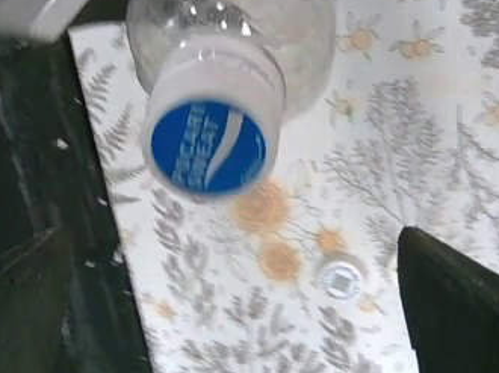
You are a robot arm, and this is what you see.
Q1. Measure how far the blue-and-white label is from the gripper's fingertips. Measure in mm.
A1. about 34 mm

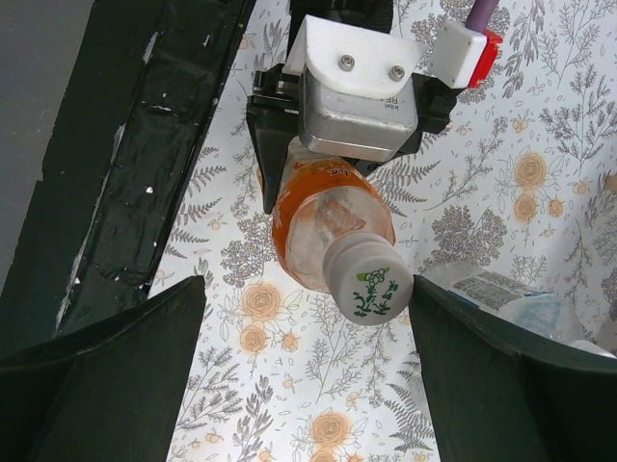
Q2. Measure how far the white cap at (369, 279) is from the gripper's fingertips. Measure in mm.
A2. about 29 mm

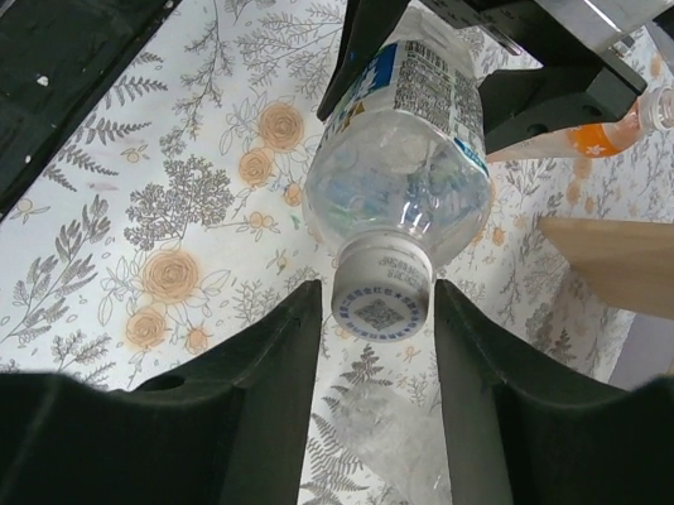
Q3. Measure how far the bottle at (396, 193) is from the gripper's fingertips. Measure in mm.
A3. about 35 mm

